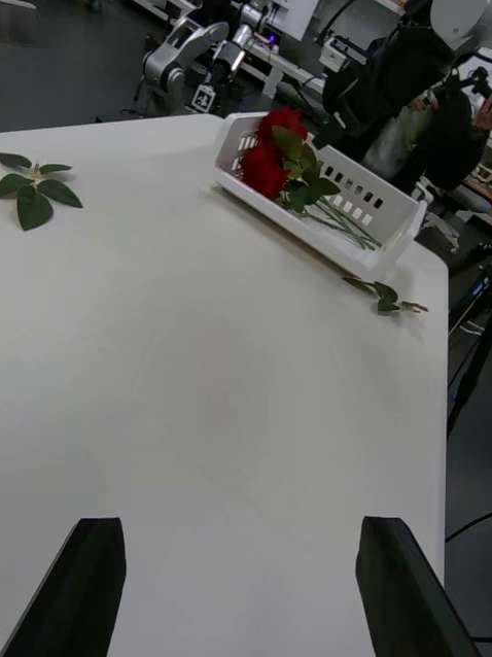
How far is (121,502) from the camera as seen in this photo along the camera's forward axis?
0.286m

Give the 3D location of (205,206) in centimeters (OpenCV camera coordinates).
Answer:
(-6.7, -20.1, 66.3)

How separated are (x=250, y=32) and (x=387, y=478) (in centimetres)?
217.1

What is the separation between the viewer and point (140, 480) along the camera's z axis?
0.993 feet

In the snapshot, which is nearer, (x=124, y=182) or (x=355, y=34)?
(x=124, y=182)

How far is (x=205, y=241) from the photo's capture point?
1.923 ft

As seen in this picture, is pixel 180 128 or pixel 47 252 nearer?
pixel 47 252

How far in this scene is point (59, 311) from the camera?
38.3cm

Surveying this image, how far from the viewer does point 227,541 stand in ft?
0.976

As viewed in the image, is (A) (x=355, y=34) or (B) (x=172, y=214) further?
(A) (x=355, y=34)

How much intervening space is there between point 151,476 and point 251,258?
0.378m

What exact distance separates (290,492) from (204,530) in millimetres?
88

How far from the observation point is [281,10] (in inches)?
98.47

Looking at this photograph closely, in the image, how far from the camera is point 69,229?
477 millimetres

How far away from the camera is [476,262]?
49.05 inches

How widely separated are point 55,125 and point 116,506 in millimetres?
2705

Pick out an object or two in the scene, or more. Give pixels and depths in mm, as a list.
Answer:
- red flowers (272,154): 717 mm

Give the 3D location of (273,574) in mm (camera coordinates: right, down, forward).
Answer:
(20, 181, 294)
